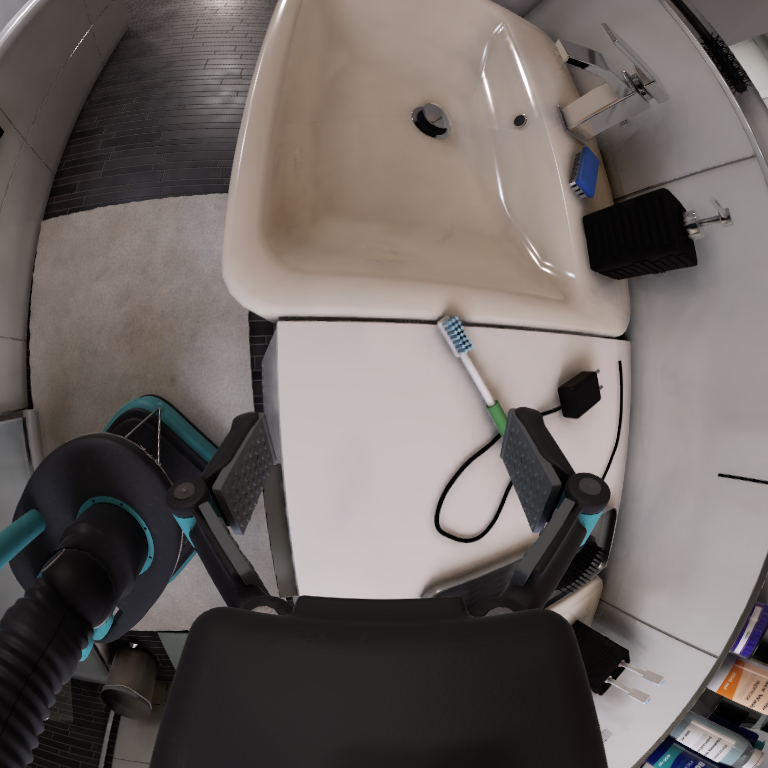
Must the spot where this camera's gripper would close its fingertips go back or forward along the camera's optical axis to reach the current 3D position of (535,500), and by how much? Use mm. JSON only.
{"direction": "back", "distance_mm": 35}

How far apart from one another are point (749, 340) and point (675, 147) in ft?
0.841

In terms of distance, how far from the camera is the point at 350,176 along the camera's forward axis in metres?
0.313

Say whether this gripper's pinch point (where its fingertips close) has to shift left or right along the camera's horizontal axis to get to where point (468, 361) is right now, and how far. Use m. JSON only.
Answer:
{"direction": "right", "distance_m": 0.064}

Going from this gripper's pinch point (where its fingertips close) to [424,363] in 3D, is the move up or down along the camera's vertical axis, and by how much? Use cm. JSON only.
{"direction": "up", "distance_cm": 3.6}

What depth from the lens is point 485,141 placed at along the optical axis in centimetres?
38.2

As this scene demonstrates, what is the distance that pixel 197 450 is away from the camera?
772 mm

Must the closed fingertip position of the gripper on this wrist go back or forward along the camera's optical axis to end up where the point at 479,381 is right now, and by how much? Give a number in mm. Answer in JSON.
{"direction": "forward", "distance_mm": 124}

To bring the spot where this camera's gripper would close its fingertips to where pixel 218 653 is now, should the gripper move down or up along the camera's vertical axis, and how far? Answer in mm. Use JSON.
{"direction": "down", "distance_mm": 23}

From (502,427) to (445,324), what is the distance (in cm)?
9.7

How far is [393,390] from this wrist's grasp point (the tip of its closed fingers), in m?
0.109

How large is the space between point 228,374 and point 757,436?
111.8 cm

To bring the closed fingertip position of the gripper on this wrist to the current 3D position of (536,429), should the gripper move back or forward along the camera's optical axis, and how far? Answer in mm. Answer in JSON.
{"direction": "back", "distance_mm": 23}

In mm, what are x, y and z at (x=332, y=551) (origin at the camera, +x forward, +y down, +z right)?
(229, 125, -38)

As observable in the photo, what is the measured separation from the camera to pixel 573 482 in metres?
0.087

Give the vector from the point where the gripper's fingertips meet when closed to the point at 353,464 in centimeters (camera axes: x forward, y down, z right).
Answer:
(9.9, 3.6, -2.3)

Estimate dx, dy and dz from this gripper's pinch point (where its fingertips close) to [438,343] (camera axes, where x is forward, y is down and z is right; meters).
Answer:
(0.120, -0.052, 0.040)

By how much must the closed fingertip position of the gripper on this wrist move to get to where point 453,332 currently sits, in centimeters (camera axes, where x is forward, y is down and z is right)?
(10.8, -5.8, 5.0)

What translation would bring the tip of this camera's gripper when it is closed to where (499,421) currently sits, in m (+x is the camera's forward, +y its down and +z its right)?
(0.129, 0.010, 0.093)

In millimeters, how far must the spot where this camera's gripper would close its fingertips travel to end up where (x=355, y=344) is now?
110
